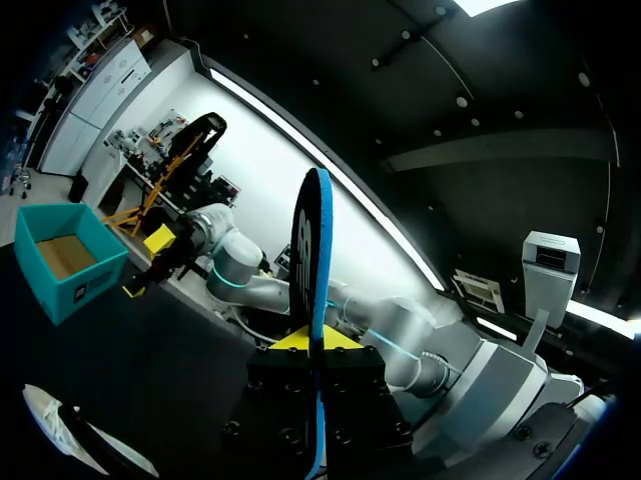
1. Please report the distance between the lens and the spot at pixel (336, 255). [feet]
11.4
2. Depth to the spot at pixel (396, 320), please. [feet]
1.1
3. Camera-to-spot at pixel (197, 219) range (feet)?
1.2
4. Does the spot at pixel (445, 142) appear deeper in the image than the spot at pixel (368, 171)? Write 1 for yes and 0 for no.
0
